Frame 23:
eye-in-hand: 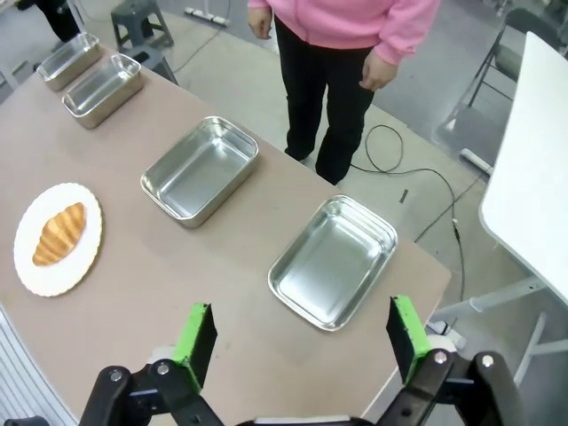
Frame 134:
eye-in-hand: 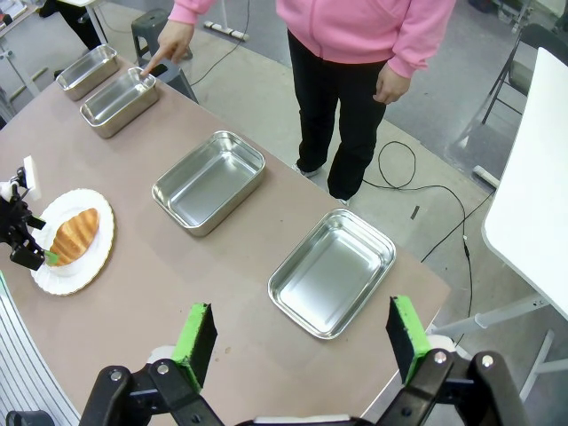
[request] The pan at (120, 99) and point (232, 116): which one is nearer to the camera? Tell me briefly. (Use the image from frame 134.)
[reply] Closer: the pan at (120, 99)
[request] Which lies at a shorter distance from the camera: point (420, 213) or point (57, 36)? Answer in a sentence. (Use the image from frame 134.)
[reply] It looks like point (420, 213) is nearer.
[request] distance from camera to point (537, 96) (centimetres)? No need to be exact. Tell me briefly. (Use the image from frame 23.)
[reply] Approximately 71 cm.
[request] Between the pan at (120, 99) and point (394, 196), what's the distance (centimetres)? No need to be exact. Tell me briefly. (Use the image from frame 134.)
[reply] Estimated: 135 cm.
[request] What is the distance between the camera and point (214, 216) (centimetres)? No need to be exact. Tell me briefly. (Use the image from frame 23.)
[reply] Somewhere near 52 cm.
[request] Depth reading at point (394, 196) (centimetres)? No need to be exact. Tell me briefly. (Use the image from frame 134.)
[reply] Estimated at 160 cm.
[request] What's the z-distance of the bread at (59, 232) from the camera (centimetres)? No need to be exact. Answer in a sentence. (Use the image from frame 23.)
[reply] It's about 46 cm away.
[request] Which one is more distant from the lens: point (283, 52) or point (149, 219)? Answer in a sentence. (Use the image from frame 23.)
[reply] That would be point (283, 52).
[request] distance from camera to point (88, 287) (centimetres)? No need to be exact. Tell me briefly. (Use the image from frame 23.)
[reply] About 46 cm from the camera.
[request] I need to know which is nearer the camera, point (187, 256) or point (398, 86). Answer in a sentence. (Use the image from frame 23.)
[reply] Point (187, 256) is closest.
